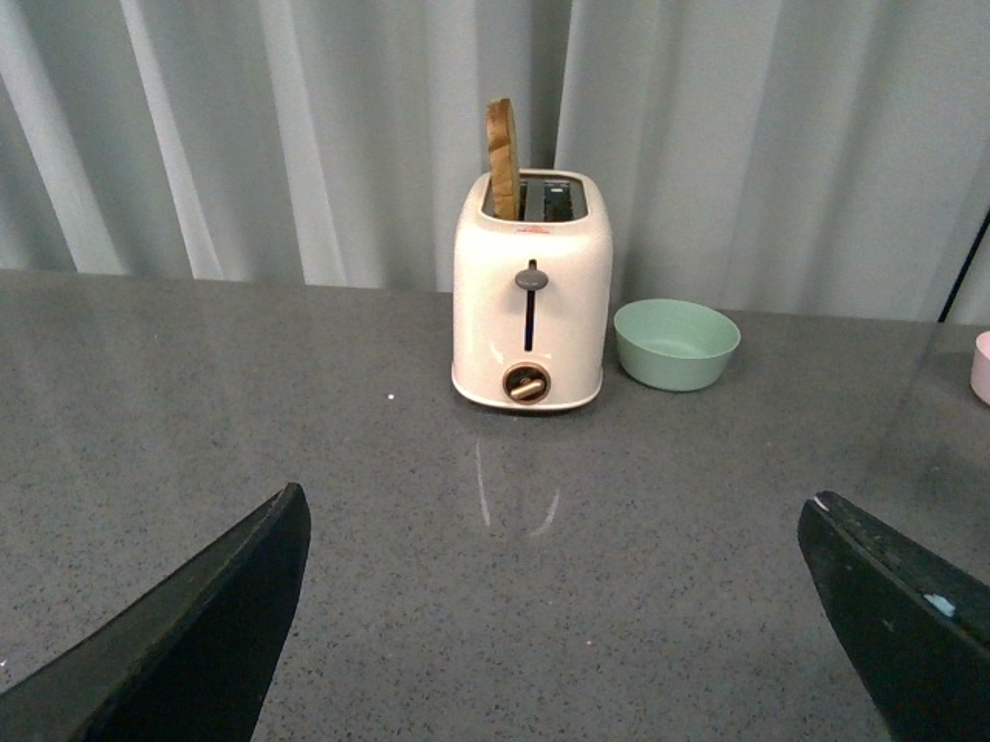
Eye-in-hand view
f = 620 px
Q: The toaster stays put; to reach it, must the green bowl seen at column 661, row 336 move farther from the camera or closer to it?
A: closer
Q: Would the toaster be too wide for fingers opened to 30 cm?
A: no
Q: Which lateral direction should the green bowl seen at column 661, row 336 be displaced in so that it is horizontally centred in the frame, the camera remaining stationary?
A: left
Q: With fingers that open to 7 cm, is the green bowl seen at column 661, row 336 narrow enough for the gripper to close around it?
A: no
